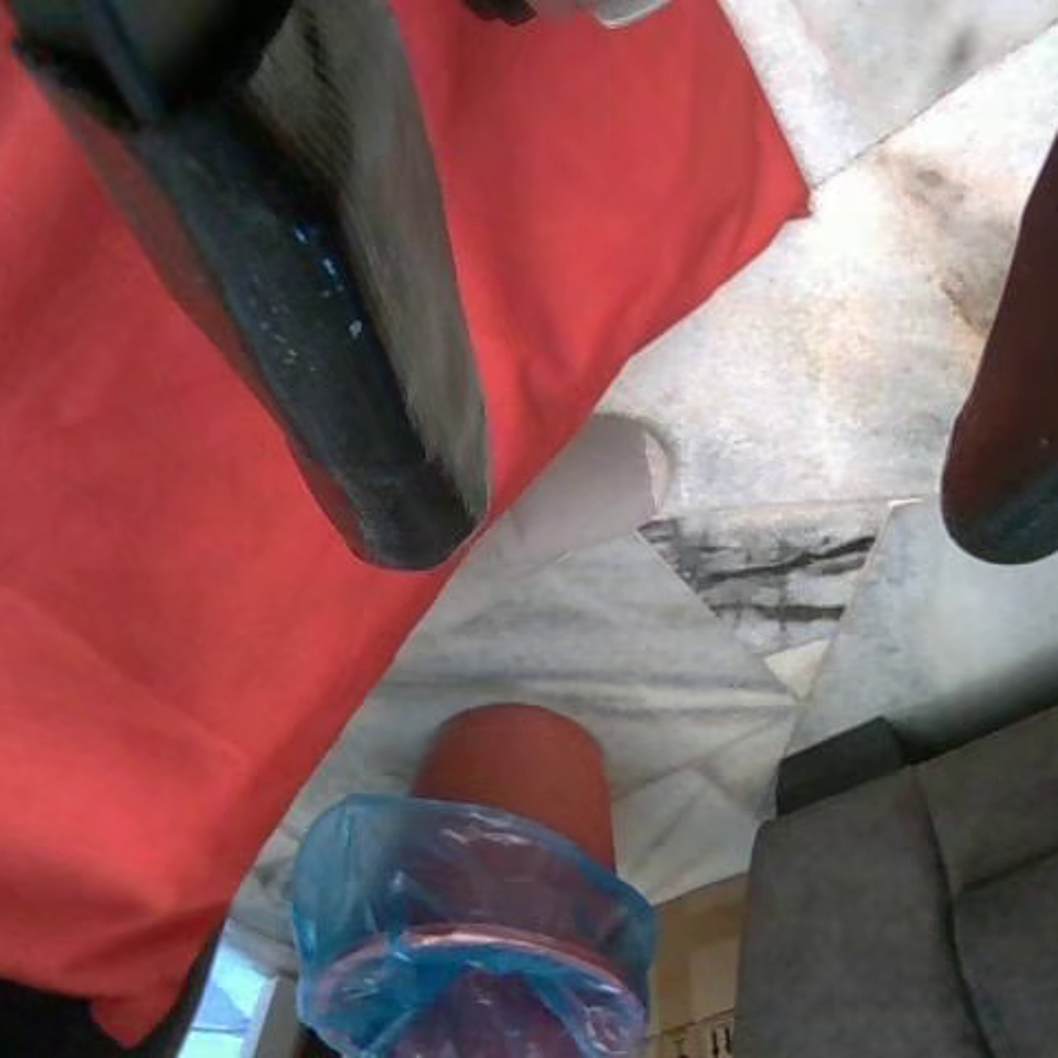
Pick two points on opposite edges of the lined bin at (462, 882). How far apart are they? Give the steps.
Physical span ≈ 28.4 cm
Opposite edges: (292, 882), (624, 882)
Apparent span = 624 − 292 = 332 px
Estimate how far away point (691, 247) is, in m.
0.502
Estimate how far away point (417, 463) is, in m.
0.073
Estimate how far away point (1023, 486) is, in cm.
8.6
